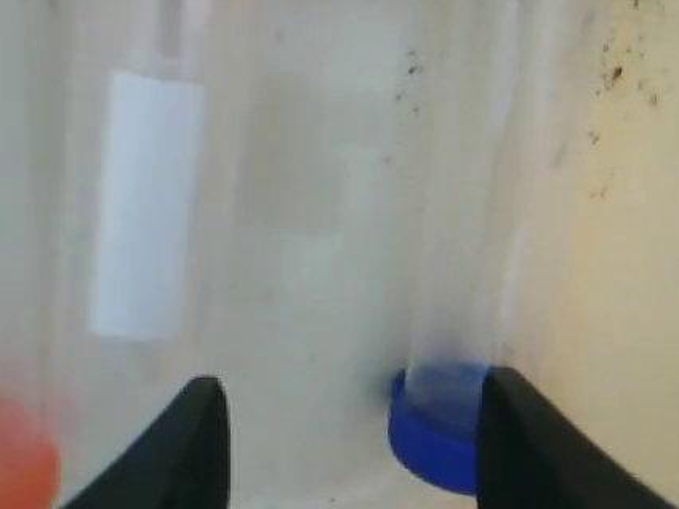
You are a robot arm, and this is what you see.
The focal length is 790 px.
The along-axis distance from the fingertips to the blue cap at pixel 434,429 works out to 0.032 metres.
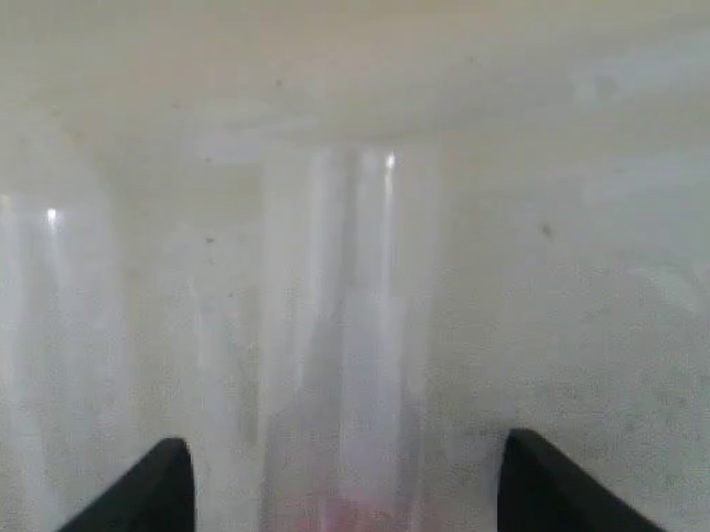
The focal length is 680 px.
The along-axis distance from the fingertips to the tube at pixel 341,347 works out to 0.010 metres.
